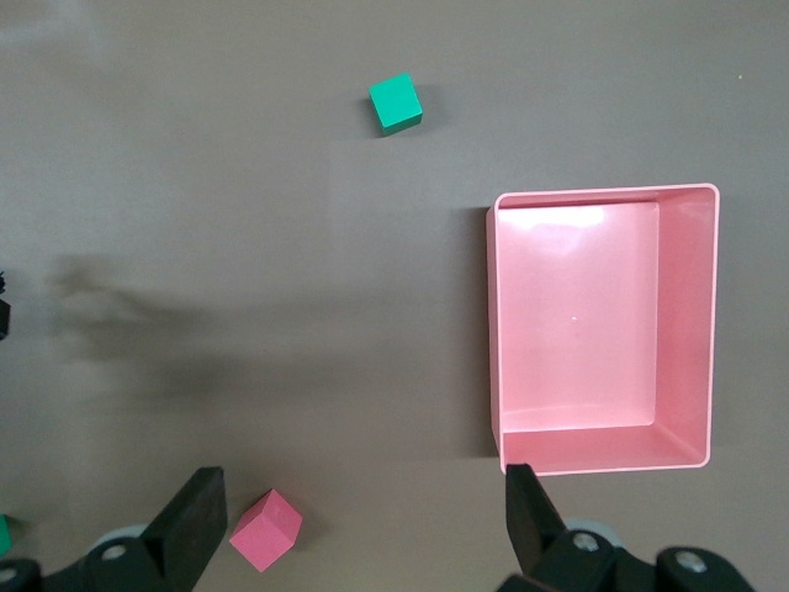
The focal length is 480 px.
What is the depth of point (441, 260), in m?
0.61
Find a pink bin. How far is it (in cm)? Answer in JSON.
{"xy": [600, 283], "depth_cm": 61.5}
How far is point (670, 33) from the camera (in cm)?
57.4
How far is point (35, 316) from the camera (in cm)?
62.9
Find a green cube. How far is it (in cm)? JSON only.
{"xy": [396, 101], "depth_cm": 54.2}
